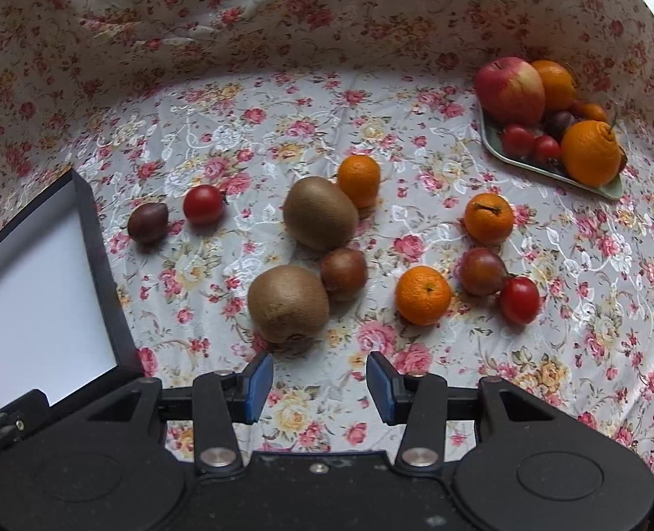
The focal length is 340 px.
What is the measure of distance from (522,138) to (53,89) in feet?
1.916

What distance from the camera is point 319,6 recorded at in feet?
0.981

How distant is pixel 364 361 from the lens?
234 millimetres

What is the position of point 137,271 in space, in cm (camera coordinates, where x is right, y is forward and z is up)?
(-16.5, 26.8, -0.4)

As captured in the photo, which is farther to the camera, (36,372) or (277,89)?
(277,89)

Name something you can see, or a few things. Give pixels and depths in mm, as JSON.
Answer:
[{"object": "red tomato", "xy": [519, 300], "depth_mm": 222}, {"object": "pale green tray", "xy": [542, 168], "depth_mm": 288}, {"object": "small orange", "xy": [359, 179], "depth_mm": 252}, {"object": "dark fruit", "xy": [148, 222], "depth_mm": 260}, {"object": "brownish round fruit", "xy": [344, 272], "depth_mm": 229}, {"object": "apple", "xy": [510, 89], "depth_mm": 259}]

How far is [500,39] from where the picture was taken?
295 mm

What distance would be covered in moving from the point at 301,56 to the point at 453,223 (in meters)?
0.272

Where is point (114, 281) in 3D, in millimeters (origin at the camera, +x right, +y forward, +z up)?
(-188, 264, -13)

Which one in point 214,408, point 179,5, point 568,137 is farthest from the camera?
point 179,5

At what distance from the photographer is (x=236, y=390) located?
93mm

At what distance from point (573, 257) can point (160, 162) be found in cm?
41.3

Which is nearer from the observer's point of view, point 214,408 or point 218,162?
point 214,408

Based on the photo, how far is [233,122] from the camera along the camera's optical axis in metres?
0.329

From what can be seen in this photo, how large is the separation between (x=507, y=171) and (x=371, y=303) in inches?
7.57

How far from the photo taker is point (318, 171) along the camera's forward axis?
29.6cm

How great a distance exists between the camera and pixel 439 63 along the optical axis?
0.343 meters

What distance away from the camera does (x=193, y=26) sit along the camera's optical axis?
31.8cm
